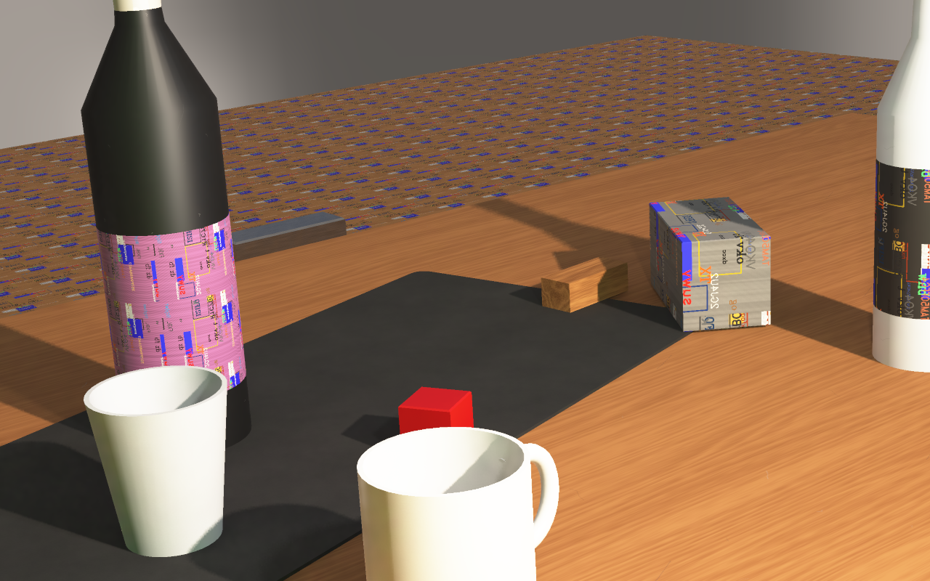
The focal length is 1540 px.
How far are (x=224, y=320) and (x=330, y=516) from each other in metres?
0.171

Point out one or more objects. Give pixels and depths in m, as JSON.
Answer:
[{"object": "box", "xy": [710, 263], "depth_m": 1.205}, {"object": "bottle", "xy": [163, 208], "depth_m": 0.984}]

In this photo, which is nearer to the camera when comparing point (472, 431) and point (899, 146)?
point (472, 431)

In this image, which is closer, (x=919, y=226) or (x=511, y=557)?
(x=511, y=557)

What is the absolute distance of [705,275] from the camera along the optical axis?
47.53 inches

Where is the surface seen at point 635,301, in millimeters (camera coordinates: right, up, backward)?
(146, -9, -1313)

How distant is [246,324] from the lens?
1312 millimetres

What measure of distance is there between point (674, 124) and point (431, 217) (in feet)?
11.975

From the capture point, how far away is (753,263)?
1207 millimetres

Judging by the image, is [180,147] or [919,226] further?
[919,226]

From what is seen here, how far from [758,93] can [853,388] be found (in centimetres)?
468.8

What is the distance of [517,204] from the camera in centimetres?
166.5

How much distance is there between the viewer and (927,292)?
1.094m

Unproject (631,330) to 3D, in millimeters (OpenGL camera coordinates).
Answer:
(133, -32, -1233)

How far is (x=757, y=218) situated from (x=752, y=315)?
35.0 centimetres

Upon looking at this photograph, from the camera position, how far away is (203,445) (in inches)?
34.48

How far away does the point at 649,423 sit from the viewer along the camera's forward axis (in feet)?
3.444

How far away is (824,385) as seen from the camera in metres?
1.098
